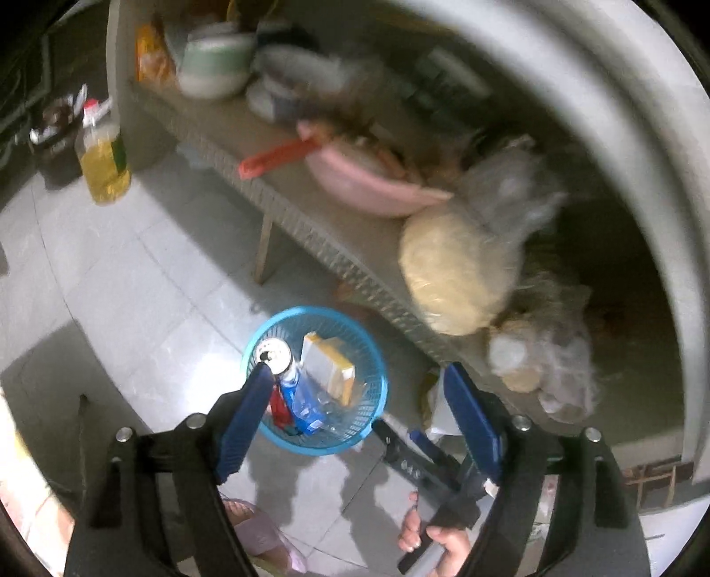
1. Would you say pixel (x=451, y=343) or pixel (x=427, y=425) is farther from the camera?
My answer is pixel (x=427, y=425).
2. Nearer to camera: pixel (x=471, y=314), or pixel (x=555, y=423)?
Pixel (x=471, y=314) is nearer.
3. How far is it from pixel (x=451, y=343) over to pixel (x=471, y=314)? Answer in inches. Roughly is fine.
I'd say 2 in.
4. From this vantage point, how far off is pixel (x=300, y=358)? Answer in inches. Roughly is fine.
Roughly 18 in.
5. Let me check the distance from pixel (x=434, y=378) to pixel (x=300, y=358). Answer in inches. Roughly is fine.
Best guess: 15 in.
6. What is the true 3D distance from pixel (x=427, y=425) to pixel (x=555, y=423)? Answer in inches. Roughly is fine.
About 13 in.
